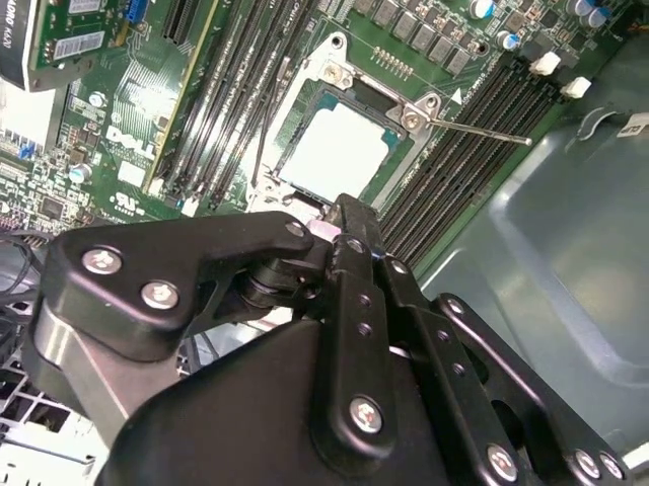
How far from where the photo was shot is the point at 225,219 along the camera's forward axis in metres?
0.10

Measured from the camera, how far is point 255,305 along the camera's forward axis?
0.11 meters

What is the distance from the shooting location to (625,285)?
14.6cm

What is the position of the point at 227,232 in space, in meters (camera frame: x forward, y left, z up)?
(0.097, 0.023, 0.002)

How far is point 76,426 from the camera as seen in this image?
24.1 centimetres

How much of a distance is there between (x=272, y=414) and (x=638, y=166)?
17.9cm

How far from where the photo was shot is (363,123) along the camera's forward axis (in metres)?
0.20

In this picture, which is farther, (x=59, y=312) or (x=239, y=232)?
(x=239, y=232)

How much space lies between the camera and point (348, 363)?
71mm

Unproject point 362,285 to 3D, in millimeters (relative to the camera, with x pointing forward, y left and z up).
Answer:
(98, -10, -11)

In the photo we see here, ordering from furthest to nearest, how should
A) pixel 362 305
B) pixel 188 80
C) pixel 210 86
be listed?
pixel 210 86
pixel 188 80
pixel 362 305

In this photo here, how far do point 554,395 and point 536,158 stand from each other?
158 millimetres

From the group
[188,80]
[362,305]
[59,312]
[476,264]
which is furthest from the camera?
[476,264]

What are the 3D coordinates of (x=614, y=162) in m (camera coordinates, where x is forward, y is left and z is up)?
(0.174, -0.127, 0.034)

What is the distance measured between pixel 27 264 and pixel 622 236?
0.32 m

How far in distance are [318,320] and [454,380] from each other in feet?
0.10

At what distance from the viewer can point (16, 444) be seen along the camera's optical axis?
231mm

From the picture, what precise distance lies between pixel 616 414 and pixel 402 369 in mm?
92

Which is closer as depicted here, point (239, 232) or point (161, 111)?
point (239, 232)

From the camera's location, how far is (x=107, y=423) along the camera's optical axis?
2.43 inches

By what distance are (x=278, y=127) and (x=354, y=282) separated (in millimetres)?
137

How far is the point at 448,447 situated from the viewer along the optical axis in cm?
7.0

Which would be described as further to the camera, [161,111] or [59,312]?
[161,111]
